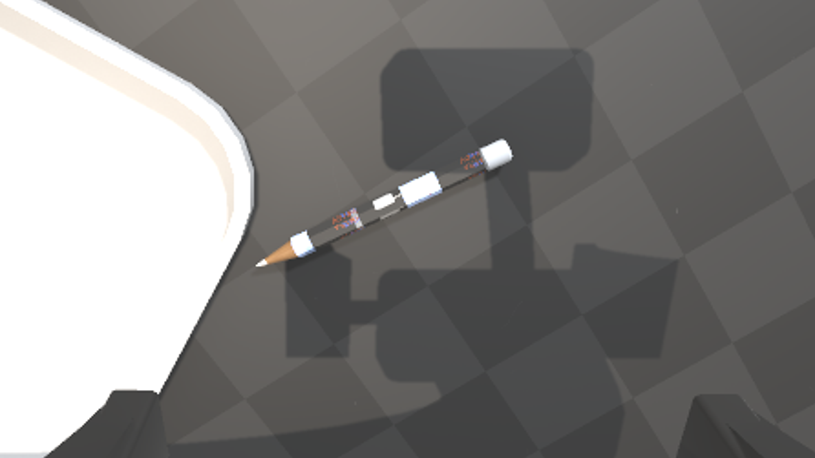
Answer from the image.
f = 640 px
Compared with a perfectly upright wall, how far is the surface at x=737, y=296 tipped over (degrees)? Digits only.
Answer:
90
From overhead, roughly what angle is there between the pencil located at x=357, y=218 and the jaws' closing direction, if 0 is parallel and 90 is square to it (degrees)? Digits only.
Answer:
26
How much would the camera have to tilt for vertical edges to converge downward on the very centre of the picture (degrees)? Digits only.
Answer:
16
